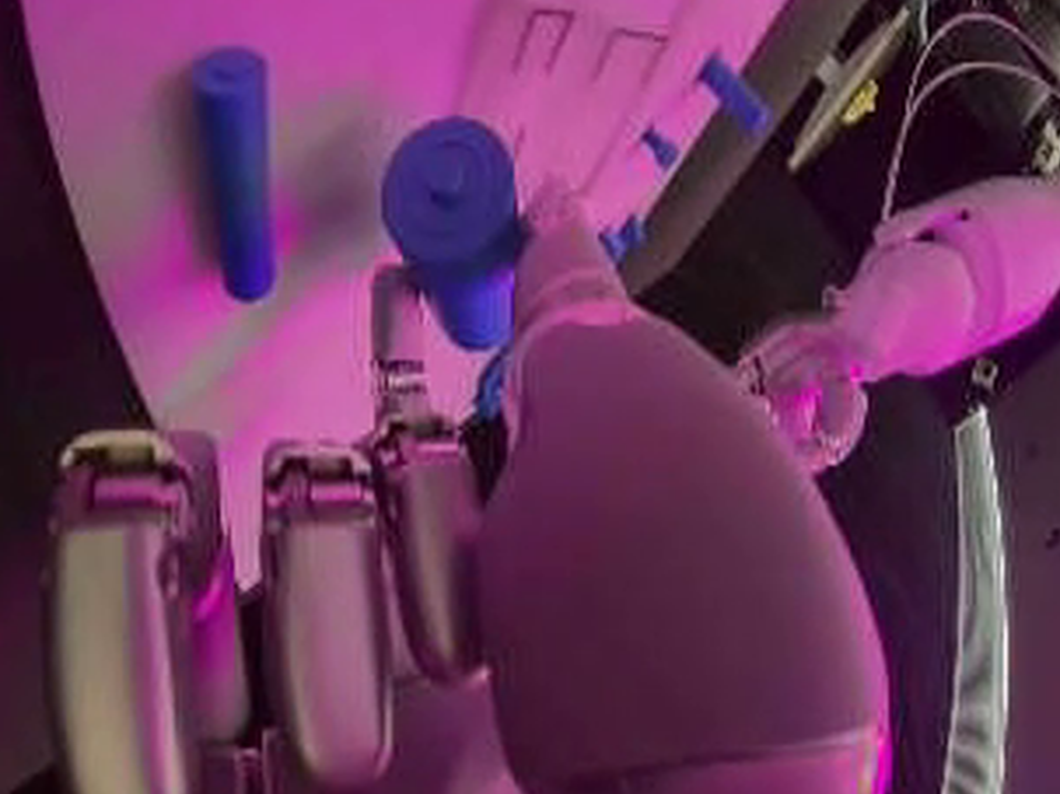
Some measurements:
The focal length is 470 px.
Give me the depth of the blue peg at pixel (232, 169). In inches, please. Around 3.0 in.
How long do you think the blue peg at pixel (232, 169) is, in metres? Roughly 0.048 m.
